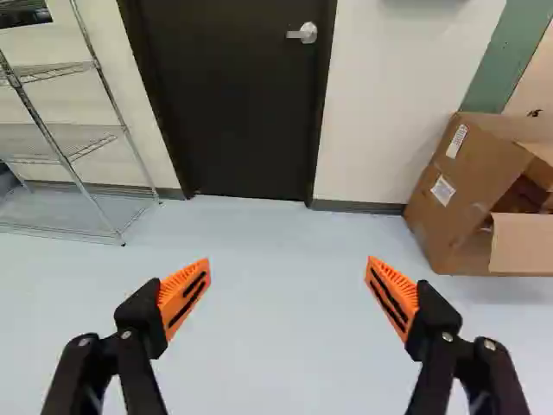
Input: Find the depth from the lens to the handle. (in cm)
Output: 94.7 cm.
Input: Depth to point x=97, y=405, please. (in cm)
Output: 8.9 cm.
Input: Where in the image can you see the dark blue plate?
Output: Dark blue plate not visible.
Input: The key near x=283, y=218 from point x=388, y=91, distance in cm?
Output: No key visible.
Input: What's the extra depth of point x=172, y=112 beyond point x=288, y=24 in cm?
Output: 31.7 cm.
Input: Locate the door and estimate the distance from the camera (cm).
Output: x=229, y=96, 117.7 cm
